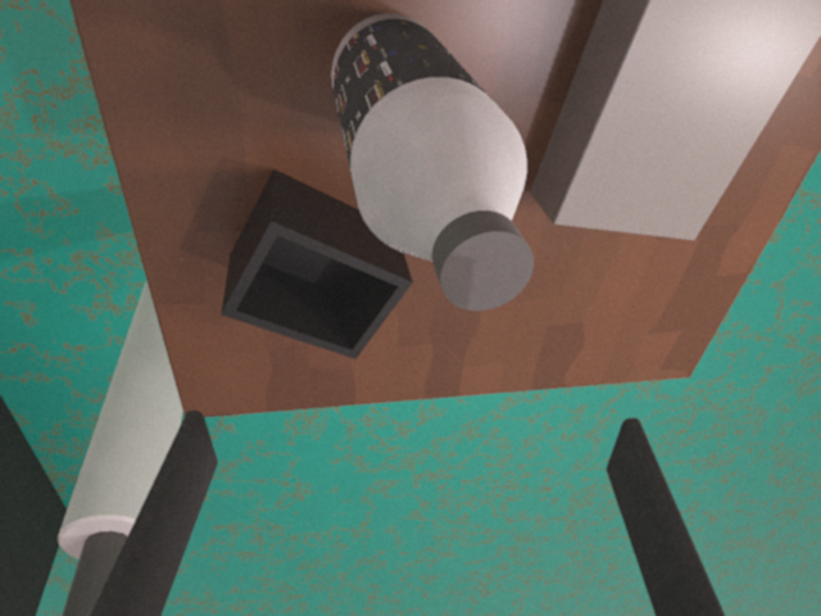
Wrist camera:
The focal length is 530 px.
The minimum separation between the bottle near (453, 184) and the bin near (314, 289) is 2.0 in.
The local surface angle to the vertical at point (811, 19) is 90°.
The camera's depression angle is 50°.
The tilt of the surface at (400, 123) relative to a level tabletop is 62°.
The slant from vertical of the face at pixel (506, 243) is 90°.
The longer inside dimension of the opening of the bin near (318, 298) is 3.2 in.
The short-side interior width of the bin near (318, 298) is 2.4 in.
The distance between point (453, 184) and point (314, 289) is 9.2 in.
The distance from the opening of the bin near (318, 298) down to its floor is 2.4 in.
